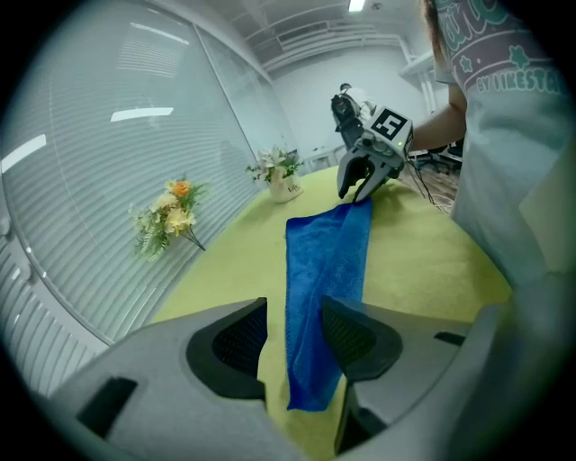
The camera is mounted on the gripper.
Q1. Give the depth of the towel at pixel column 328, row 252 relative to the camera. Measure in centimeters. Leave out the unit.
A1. 19.9

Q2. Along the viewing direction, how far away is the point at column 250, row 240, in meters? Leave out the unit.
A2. 0.330

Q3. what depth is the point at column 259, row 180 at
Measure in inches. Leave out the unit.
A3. 16.7

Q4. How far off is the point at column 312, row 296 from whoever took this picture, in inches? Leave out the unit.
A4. 5.7

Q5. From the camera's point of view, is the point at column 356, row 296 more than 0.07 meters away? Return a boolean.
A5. true

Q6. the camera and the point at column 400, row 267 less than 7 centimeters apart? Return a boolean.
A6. false

